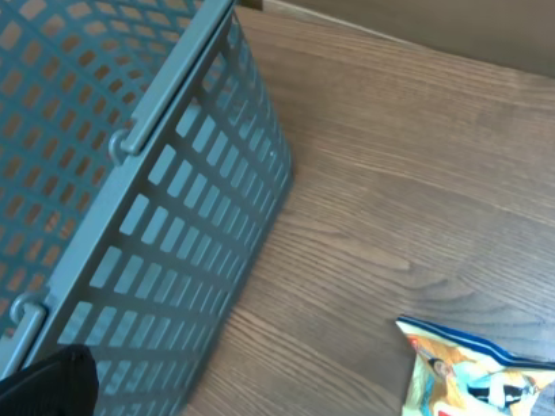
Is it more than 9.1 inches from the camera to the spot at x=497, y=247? Yes.
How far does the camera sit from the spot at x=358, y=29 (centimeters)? About 57.6 centimeters.
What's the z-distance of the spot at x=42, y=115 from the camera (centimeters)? About 49.0 centimeters.
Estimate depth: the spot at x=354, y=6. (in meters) About 0.576 meters.
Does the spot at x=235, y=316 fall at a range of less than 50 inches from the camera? Yes.
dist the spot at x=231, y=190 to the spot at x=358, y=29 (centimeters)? About 33.3 centimeters.
